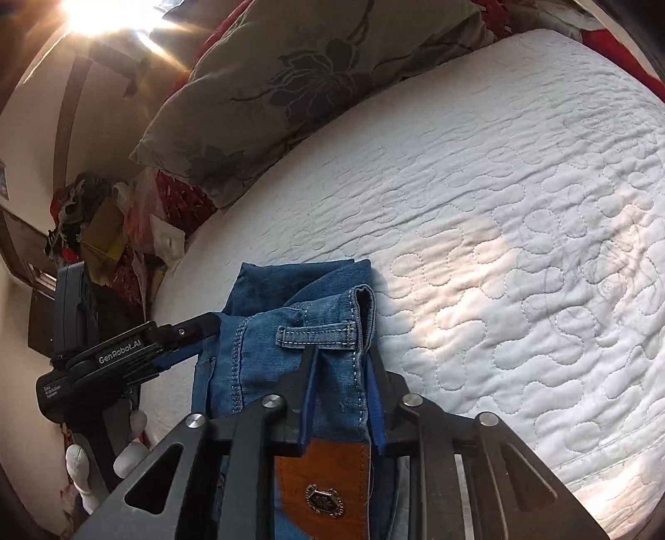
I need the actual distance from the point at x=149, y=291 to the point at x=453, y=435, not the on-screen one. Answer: Looks like 967 mm.
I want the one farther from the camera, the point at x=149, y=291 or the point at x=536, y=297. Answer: The farther one is the point at x=149, y=291.
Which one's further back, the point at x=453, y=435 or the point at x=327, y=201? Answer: I think the point at x=327, y=201.
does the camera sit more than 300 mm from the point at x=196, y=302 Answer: yep
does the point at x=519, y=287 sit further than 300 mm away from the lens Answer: nope
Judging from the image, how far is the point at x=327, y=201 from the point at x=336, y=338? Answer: That's roughly 168 mm.
